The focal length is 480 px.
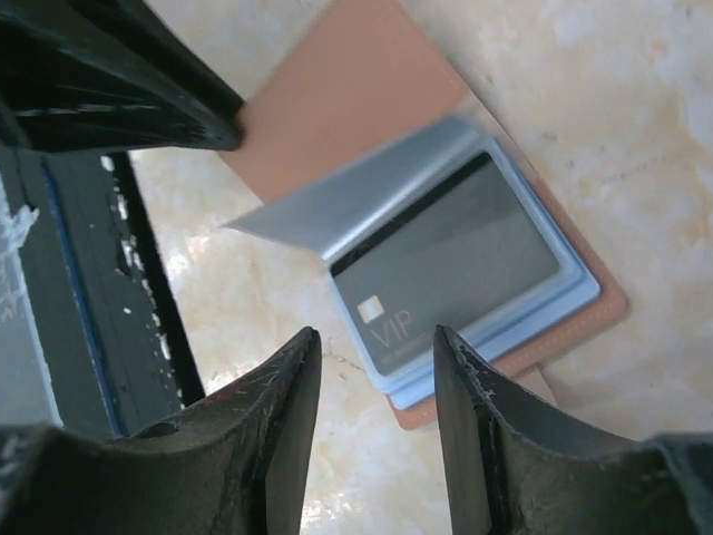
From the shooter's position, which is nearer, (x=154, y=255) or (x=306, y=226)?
(x=306, y=226)

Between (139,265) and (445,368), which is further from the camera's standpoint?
(139,265)

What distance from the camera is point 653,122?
0.16 metres

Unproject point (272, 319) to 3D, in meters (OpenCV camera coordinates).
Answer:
(-0.043, 0.027, 0.250)

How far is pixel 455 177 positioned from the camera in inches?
7.34

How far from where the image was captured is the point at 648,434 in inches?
6.34

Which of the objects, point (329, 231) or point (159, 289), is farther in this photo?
point (159, 289)

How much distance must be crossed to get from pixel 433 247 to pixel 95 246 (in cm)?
24.0

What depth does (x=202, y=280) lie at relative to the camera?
27.6 cm

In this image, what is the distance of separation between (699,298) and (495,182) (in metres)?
0.08

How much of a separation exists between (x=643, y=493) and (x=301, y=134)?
191 mm

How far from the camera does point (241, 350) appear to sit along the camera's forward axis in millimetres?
261

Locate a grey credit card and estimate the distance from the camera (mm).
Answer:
(453,268), 187 mm

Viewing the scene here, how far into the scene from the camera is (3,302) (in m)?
0.37

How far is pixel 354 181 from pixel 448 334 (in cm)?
8.8

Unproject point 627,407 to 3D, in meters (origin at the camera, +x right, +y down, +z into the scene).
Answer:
(0.097, 0.050, 0.165)

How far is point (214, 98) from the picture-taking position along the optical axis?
203mm

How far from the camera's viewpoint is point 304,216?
0.20 metres
